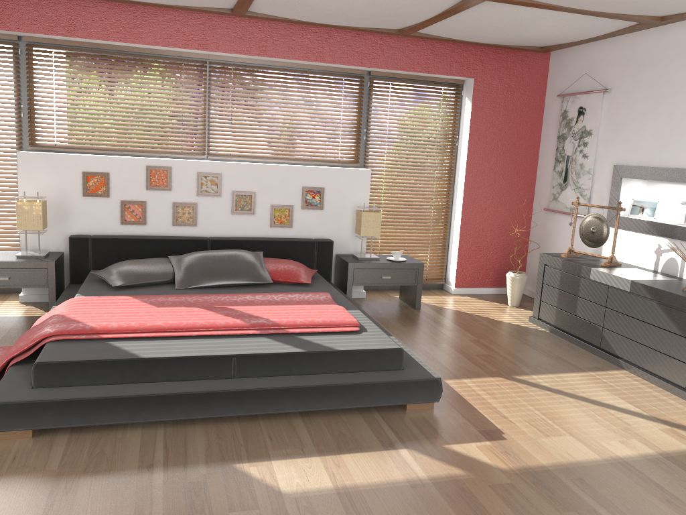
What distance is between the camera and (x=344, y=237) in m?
5.47

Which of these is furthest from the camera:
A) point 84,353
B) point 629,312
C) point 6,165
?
point 6,165

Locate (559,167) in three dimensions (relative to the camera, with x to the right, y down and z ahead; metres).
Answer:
(2.05, -0.85, 5.63)

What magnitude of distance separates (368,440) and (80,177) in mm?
3308

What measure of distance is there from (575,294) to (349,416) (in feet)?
7.76

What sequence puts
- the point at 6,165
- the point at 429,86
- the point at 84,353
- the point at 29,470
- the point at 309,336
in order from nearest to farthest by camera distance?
the point at 29,470 < the point at 84,353 < the point at 309,336 < the point at 6,165 < the point at 429,86

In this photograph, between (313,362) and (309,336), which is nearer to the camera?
(313,362)

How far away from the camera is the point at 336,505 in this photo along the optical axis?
2306mm

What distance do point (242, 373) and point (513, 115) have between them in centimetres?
406

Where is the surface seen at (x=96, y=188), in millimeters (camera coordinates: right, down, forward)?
(-1991, -561, 4804)

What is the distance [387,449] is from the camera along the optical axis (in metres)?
2.76

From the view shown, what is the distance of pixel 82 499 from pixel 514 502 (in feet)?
5.54

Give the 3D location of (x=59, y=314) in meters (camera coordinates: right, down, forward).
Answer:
(-1.60, 0.32, 3.35)

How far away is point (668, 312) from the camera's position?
372cm

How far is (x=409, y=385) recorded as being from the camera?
3132mm

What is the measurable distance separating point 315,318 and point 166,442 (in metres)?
1.15

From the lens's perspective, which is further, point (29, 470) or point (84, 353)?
point (84, 353)

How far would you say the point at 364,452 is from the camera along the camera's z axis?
272cm

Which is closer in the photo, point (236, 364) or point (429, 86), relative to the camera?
point (236, 364)

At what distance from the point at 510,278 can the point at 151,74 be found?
3676mm

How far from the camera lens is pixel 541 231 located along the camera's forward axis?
592 centimetres

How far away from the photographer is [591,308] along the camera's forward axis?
173 inches

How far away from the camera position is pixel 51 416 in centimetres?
265
